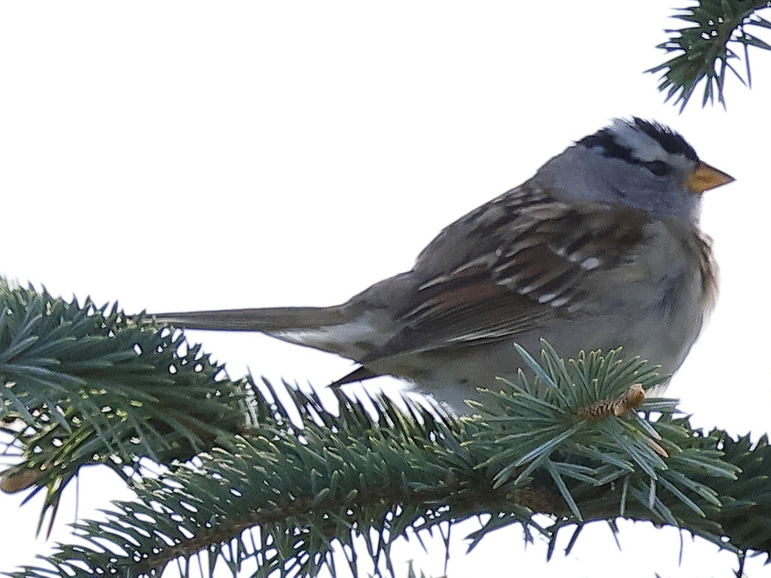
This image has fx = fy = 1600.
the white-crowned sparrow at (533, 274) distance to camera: 399 millimeters
